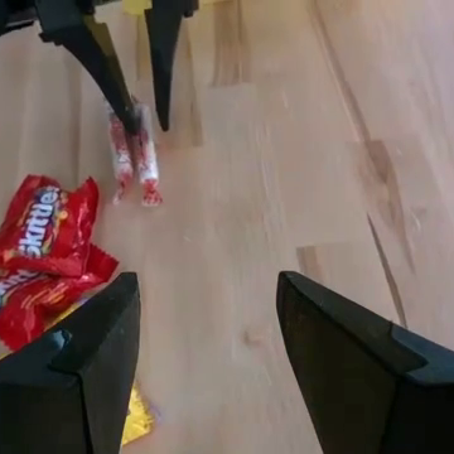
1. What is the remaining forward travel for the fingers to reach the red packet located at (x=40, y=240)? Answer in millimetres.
125
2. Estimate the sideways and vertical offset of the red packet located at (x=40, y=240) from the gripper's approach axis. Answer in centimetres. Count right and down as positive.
-9.2, 3.7
